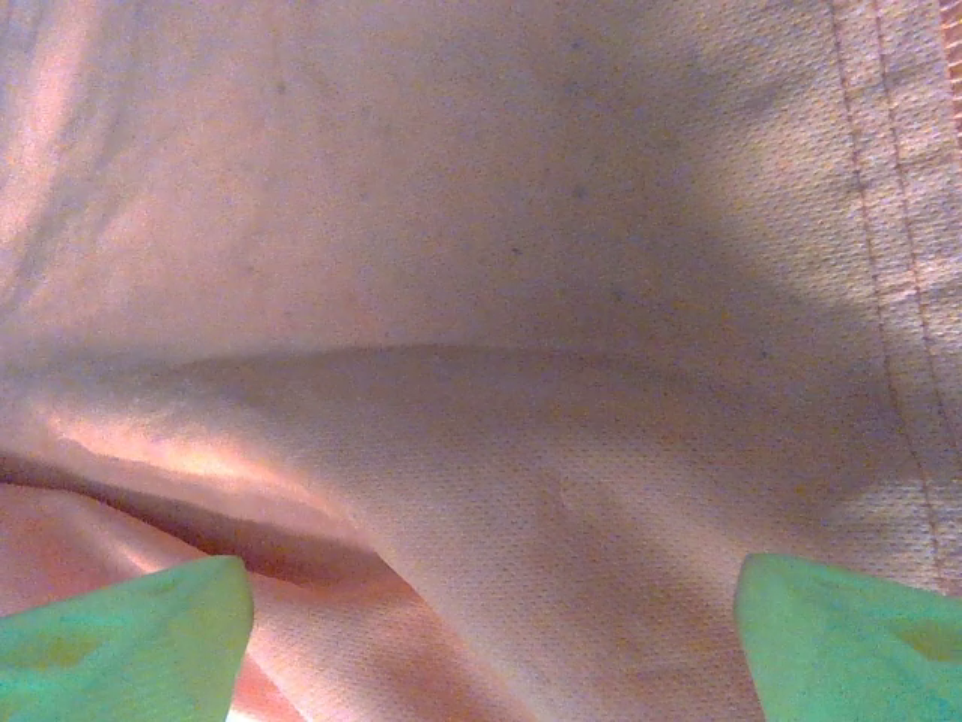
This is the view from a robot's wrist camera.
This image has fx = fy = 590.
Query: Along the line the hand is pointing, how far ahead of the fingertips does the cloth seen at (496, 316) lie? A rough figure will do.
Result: Approximately 6 cm.
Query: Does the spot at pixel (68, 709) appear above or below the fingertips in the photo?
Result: Below.
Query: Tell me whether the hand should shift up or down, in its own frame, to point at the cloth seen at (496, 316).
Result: Up.
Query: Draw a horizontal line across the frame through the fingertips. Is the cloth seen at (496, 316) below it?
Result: No.
